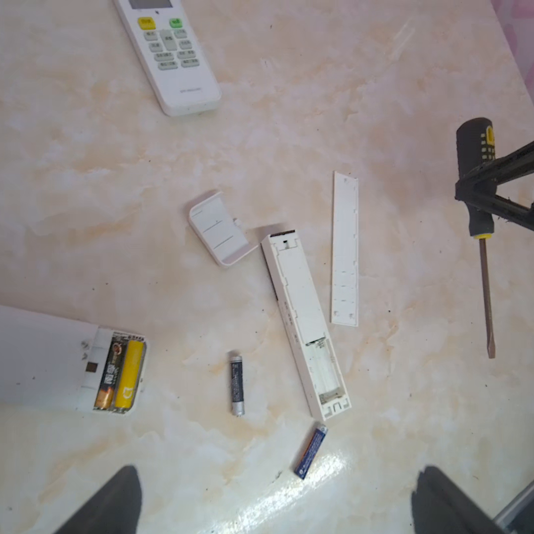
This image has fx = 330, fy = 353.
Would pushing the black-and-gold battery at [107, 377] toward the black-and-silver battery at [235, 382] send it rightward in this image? yes
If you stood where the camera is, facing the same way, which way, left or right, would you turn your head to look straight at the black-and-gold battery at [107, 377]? left
